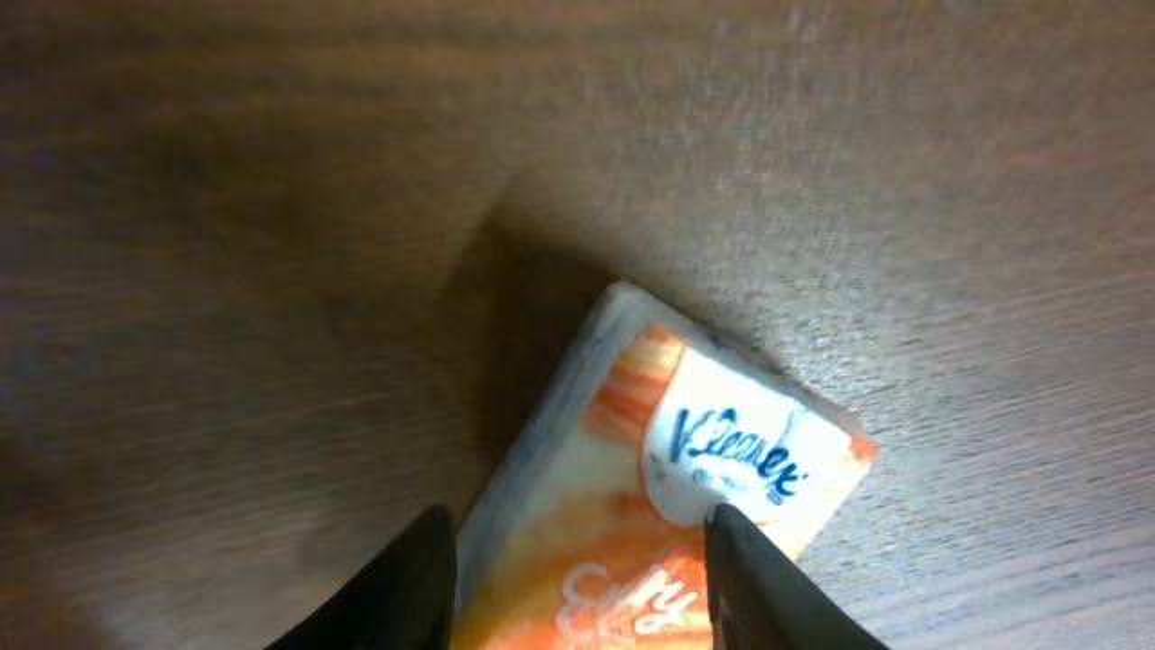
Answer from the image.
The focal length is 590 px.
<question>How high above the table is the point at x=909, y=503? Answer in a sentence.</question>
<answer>Its height is 0.000 metres.</answer>
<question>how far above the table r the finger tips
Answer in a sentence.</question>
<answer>I'd estimate 0.019 metres.</answer>
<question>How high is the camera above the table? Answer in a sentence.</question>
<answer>It's 0.095 metres up.</answer>
